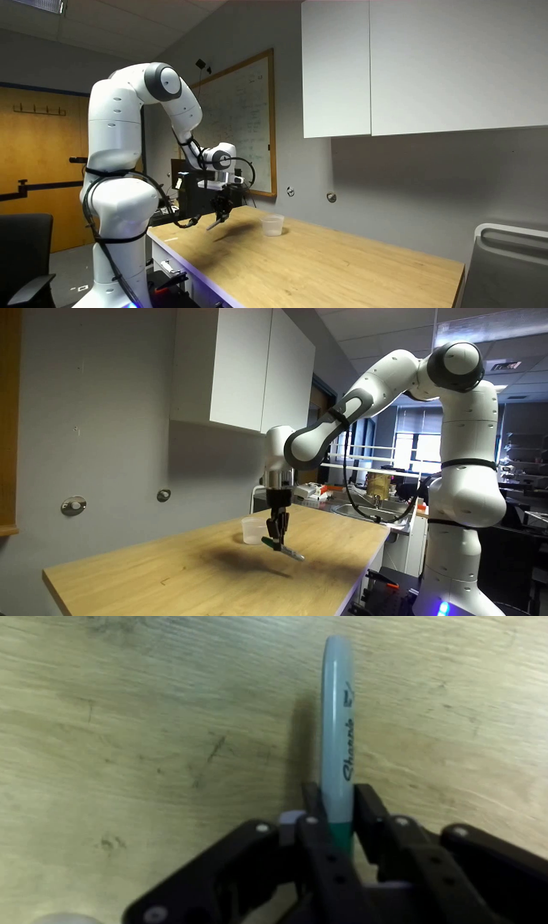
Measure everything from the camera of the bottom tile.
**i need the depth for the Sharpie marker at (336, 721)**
15.9 centimeters

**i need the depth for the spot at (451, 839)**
11.8 centimeters

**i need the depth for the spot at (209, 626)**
22.3 centimeters

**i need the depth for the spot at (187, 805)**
24.9 centimeters

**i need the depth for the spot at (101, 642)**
22.0 centimeters

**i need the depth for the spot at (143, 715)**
23.2 centimeters

